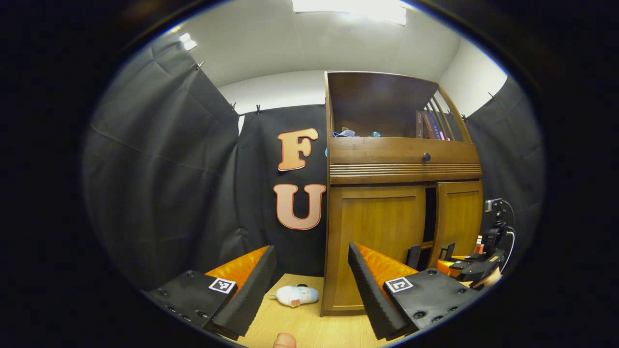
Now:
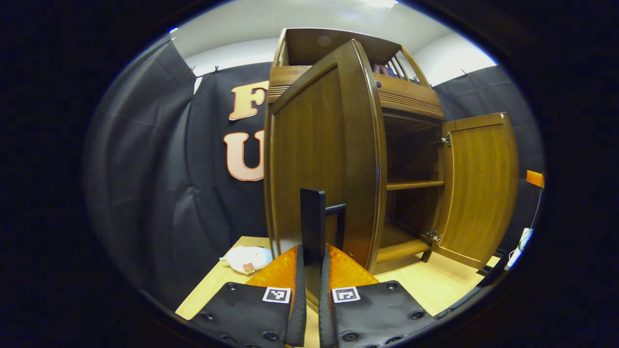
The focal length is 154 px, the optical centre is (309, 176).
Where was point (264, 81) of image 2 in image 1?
[309, 129]
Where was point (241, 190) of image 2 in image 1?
[287, 235]
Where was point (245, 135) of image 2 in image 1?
[295, 187]
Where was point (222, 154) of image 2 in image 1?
[271, 202]
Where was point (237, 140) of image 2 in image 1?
[287, 192]
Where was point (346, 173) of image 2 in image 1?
hidden
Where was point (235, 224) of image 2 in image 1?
[280, 263]
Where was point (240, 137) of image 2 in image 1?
[290, 189]
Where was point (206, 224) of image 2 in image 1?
hidden
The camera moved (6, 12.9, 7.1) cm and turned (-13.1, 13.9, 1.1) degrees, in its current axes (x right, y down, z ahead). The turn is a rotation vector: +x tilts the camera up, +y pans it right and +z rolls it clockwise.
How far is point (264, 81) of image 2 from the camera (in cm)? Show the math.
Match in image 1: (309, 129)
Lens distortion: too large to triangulate
Estimated depth ≈ 80.8 cm
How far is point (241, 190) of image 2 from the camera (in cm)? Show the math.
Match in image 1: (287, 235)
Lens distortion: too large to triangulate
Estimated depth ≈ 85.4 cm
